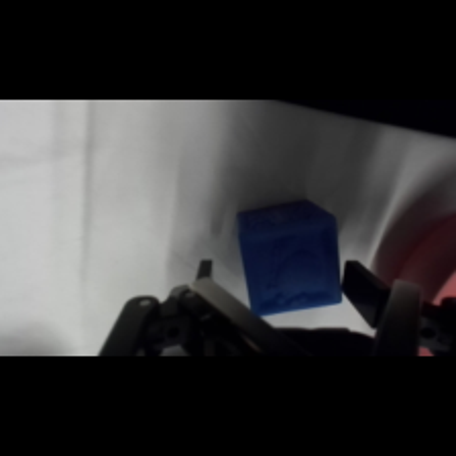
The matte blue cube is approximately 5.3 cm in width.
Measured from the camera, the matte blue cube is 14.4 cm away.
